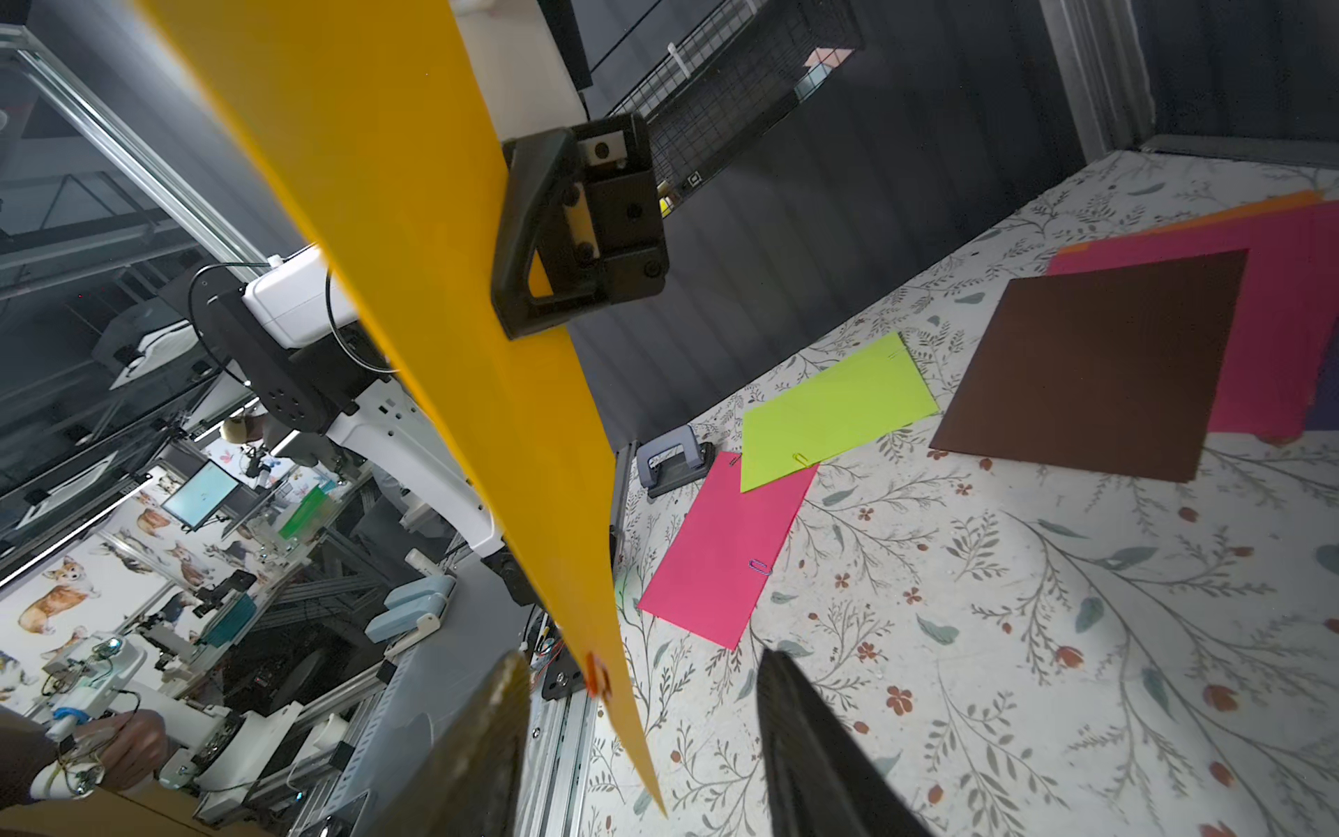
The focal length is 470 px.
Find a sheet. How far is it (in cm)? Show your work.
Pixel: (867, 396)
Endpoints: (743, 446), (919, 371)
Size in the image = sqrt((919 - 743)**2 + (446 - 371)**2) = 191 px
Physical size ~ 20.7 cm
Distance from the camera = focal length * physical size / size in the image = 470 * 20.7 / 191 = 50.9 cm
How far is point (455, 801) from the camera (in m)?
0.06
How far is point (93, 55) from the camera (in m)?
0.60
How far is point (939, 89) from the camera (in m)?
0.56
